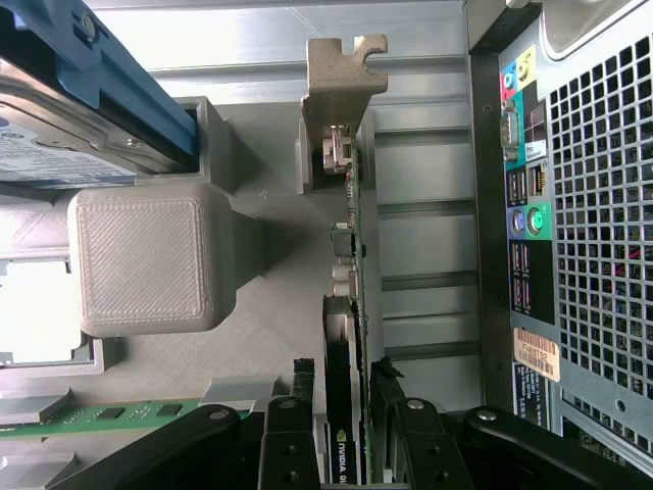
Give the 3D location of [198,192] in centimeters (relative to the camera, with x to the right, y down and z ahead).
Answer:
(-2.4, -1.1, 7.6)

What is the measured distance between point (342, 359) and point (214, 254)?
0.075 m

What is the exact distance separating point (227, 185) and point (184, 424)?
0.429ft

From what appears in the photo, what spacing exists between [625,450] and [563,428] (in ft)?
0.189

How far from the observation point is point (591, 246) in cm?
14.8

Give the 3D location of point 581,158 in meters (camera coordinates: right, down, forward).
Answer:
(0.096, -0.034, 0.149)

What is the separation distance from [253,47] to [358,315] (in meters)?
0.162

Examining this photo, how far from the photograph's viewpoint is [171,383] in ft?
0.704

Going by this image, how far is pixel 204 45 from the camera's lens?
0.217 meters

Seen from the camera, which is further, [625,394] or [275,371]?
[275,371]

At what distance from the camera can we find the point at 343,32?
219 millimetres

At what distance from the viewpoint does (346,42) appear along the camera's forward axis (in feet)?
0.719

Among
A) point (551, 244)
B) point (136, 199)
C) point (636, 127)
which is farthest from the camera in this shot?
point (551, 244)

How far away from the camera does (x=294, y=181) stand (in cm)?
21.6

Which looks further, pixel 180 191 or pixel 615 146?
pixel 615 146

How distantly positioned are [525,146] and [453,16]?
0.092m

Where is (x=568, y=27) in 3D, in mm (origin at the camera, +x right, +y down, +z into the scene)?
(97, -89, 159)

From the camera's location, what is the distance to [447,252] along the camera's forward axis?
0.735 ft

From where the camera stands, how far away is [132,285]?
0.247 ft

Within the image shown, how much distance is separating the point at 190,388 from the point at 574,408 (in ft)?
0.635

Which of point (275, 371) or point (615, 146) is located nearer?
point (615, 146)

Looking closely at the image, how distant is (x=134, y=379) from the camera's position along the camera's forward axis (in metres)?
0.213

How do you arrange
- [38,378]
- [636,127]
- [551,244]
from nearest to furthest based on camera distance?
[636,127]
[551,244]
[38,378]
